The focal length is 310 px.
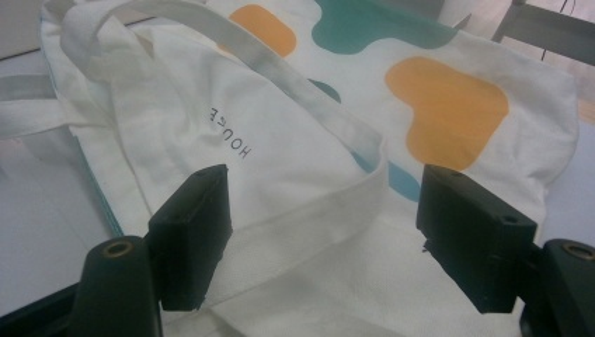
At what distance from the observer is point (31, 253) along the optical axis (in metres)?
0.182

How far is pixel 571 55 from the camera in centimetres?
129.4

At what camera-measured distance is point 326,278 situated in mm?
160

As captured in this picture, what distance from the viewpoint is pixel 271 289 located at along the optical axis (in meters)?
0.153

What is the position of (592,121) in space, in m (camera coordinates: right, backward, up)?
(0.340, -0.349, 0.054)

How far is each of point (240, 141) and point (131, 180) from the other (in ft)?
0.252

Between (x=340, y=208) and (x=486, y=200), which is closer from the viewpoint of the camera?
(x=486, y=200)

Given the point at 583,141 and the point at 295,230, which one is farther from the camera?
the point at 583,141

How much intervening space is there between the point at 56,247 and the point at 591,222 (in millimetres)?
368

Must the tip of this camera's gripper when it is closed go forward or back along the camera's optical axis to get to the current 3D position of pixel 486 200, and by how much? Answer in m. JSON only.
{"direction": "back", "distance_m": 0.036}

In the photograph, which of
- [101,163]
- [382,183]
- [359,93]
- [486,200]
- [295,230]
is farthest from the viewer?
[359,93]

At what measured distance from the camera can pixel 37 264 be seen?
0.585 ft

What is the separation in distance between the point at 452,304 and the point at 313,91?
180 mm

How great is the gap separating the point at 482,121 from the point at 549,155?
0.052 meters

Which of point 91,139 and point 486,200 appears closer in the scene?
point 486,200

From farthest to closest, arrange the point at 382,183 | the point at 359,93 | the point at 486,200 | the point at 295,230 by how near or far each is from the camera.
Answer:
the point at 359,93
the point at 382,183
the point at 295,230
the point at 486,200

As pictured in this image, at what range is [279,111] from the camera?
225mm

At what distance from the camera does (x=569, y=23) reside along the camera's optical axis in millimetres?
1231

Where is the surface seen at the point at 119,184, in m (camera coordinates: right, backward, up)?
(-0.113, -0.194, -0.011)

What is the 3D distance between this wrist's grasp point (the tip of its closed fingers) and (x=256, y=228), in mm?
31

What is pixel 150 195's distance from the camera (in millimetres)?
192

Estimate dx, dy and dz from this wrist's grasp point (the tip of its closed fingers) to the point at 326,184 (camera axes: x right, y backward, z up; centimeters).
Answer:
(0.9, -7.3, -0.3)

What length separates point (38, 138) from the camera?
0.243m

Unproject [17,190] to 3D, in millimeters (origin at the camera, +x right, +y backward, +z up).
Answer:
(-194, -211, -15)

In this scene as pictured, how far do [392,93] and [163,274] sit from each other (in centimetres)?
25.6

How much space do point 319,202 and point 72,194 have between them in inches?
7.29

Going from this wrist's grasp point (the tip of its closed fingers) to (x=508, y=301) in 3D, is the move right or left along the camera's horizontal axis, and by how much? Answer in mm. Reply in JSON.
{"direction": "right", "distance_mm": 41}
